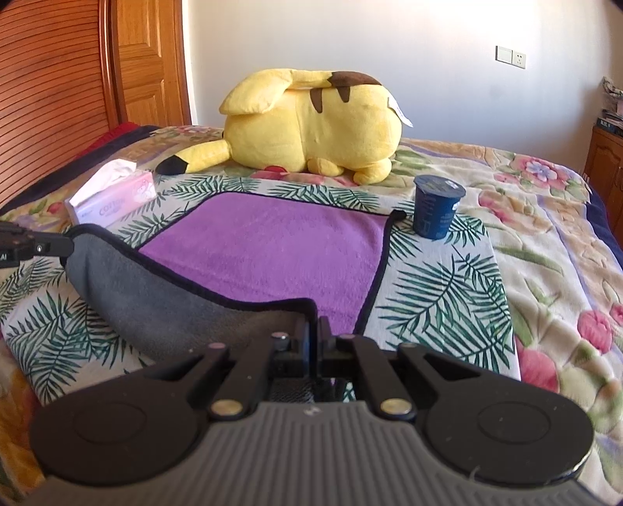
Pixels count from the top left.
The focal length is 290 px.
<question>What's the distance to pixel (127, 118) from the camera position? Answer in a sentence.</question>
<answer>That's 30.2 inches.</answer>
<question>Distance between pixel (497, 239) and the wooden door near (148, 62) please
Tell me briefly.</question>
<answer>Close to 72.6 inches.</answer>
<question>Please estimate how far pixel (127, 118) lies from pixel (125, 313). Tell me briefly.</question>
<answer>About 36.6 inches.</answer>
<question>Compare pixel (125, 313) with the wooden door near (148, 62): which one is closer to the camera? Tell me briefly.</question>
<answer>Going with pixel (125, 313).</answer>
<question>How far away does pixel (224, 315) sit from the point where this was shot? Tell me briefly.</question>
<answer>Depth: 6.9 inches.</answer>
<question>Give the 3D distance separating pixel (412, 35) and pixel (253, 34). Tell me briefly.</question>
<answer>Best guess: 35.2 inches.</answer>
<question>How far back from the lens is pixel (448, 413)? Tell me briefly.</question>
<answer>2.0 inches.</answer>
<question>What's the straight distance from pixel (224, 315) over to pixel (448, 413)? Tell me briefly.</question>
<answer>Straight line: 5.9 inches.</answer>
